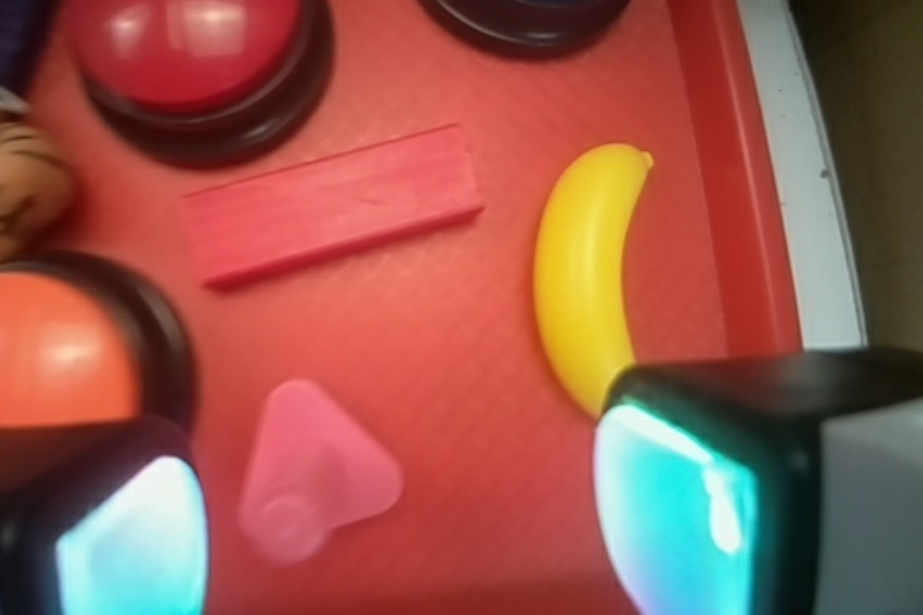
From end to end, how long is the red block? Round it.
4 inches
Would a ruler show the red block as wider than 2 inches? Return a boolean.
false
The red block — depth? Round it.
7 inches
